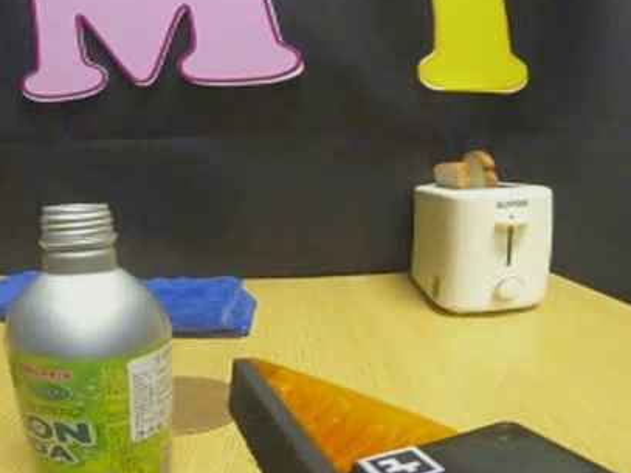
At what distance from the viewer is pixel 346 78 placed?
2.043 feet

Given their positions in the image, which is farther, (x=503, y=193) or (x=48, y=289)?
(x=503, y=193)

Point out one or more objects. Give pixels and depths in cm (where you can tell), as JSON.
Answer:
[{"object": "bench", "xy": [499, 394], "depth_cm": 34.1}, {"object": "water bottle", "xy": [89, 363]}, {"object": "toaster", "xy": [482, 245], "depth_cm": 48.2}]

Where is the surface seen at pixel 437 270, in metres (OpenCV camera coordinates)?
(0.137, 0.040, 0.545)

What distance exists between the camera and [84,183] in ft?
2.08

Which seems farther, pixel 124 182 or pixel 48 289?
pixel 124 182

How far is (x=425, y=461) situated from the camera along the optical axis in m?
0.09

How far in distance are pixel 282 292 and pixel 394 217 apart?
0.19 metres

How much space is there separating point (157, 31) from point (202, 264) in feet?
1.16

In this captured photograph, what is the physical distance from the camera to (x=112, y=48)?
0.58 m

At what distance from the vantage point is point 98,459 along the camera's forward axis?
6.33 inches

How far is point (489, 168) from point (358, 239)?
21.8 cm

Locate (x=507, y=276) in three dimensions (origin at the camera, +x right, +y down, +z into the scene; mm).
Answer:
(199, 43, 485)

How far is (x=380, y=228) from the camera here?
2.247ft

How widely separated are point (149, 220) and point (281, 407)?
581mm

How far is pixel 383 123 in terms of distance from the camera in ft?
2.11

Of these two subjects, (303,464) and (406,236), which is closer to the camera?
(303,464)

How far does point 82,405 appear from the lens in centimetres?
15.1
